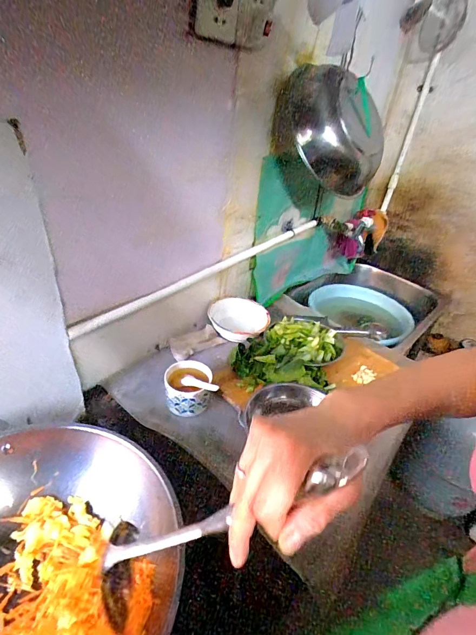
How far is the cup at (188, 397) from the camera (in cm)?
68.1
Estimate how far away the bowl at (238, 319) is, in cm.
88.7
